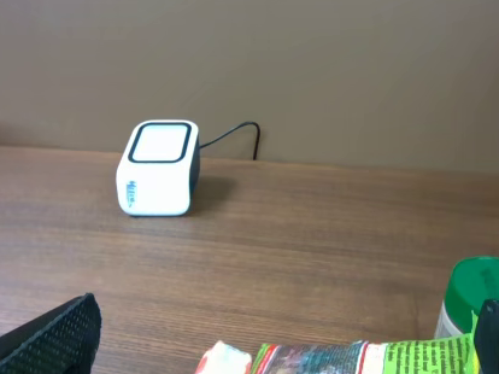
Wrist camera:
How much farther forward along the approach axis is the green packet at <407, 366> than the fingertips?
85mm
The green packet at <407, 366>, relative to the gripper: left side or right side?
Right
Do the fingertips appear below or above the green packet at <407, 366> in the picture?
Above
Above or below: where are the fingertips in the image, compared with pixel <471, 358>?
Above
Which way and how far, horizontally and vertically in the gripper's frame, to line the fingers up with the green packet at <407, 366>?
Right: 68mm, down: 121mm
